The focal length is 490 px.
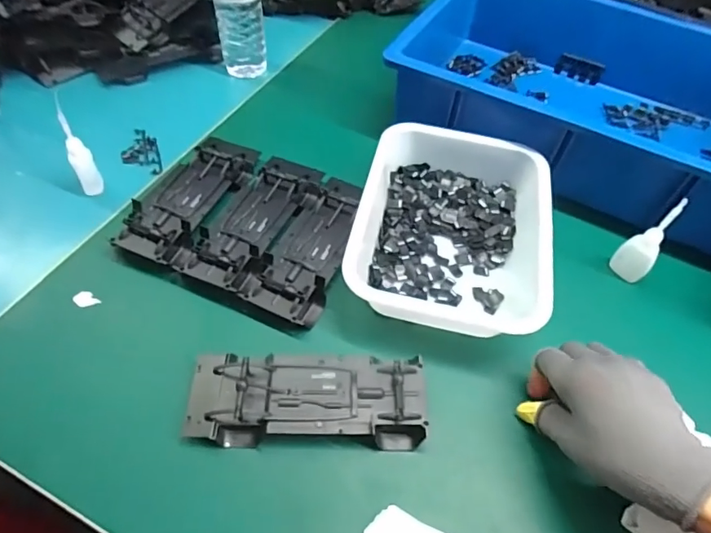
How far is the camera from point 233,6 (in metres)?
0.641

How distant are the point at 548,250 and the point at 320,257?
8.60 inches

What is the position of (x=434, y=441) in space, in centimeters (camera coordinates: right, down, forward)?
(6.6, 14.6, 40.8)

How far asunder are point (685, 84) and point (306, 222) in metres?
0.583

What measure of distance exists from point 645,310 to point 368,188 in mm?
319

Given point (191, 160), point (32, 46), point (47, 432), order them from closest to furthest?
point (47, 432) → point (191, 160) → point (32, 46)

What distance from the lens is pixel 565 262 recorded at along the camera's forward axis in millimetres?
549

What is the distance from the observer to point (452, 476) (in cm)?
39.4

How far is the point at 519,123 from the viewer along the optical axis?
539 millimetres

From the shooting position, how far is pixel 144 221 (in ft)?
1.628

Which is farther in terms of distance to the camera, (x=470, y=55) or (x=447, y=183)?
(x=470, y=55)

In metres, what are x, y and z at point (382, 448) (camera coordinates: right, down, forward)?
(0.022, 0.149, 0.399)

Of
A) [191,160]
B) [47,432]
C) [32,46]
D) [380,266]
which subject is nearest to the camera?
[47,432]

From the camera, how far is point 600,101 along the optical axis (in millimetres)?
703

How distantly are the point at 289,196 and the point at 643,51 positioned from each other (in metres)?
0.559

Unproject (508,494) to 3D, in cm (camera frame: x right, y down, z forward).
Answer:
(12.0, 17.9, 38.4)

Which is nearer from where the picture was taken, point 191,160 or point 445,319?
point 445,319

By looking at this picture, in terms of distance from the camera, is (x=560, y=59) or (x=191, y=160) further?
(x=560, y=59)

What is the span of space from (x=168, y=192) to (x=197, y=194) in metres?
0.030

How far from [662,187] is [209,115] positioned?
563 millimetres

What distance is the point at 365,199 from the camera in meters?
0.493

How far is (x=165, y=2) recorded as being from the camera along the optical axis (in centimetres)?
72.6

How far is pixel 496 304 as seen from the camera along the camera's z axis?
0.491 meters
